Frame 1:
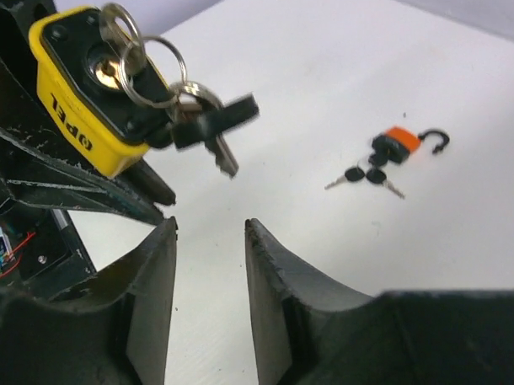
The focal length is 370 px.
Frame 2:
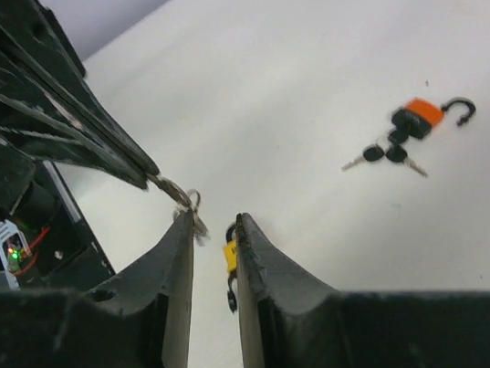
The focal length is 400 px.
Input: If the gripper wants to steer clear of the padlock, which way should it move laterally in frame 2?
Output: left
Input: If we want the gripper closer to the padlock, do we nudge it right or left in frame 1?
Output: left
